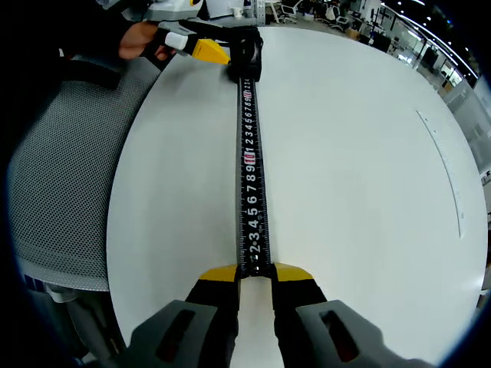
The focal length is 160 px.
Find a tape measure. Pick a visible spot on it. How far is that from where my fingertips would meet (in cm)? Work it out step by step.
Where the fingertips would meet: pixel (256, 263), depth ≈ 12.5 cm
Tape measure: pixel (255, 257), depth ≈ 11.4 cm
Ahead = object depth - fingertip depth = 11.4 - 12.5 = -1.1 cm
Right of the fingertips ≈ -0.2 cm
Down from the fingertips ≈ -1.1 cm
Distance = sqrt(ahead^2 + right^2 + down^2) = sqrt((-1.1)^2 + (-0.2)^2 + (-1.1)^2) = 1.6 cm
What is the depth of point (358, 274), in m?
0.114
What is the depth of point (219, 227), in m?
0.139
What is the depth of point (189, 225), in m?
0.141
